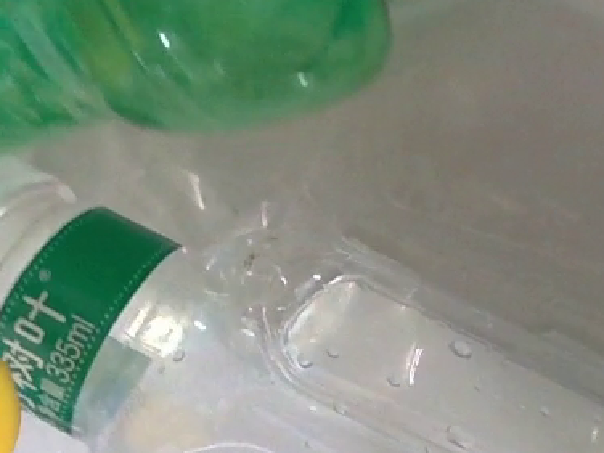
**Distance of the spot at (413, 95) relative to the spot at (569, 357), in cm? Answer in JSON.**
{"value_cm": 6.4}

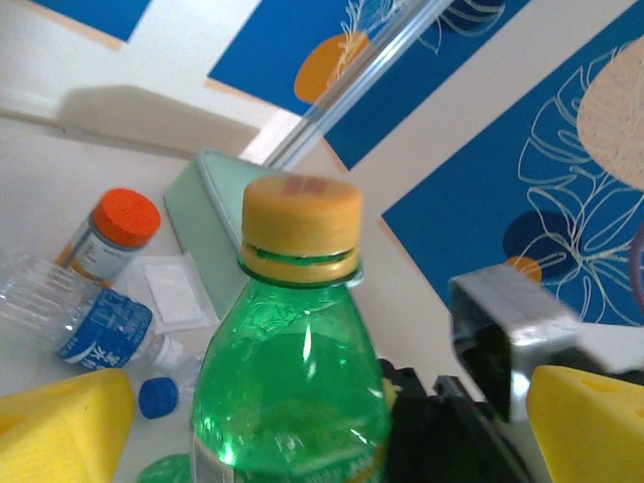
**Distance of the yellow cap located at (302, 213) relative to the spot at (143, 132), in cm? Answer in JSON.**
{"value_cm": 59.7}

